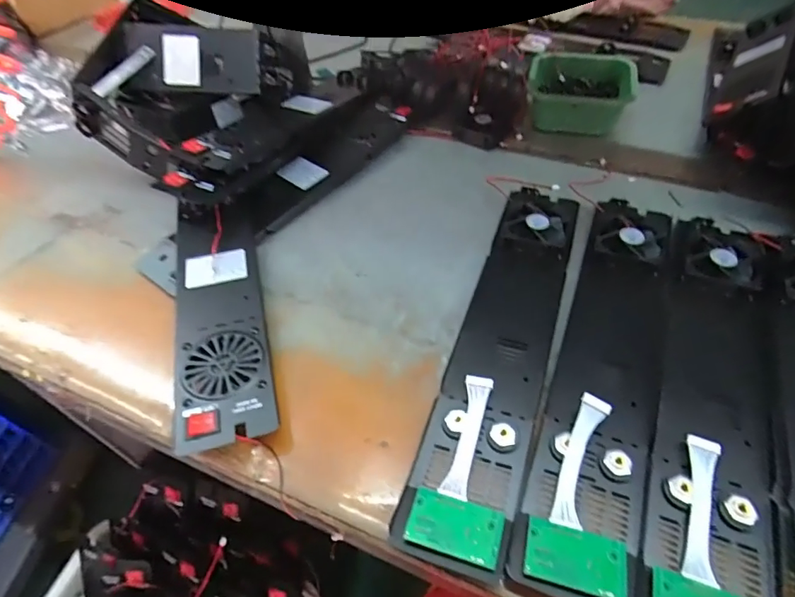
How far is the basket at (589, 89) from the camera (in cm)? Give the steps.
Endpoints: (528, 87), (638, 87)
True size ≈ 18.9 cm
Size in pixels = 638 - 528 = 110 px
Focal length ≈ 480 px
Distance = focal length · true size / size in pixels = 480 · 18.9 / 110 = 82.5 cm
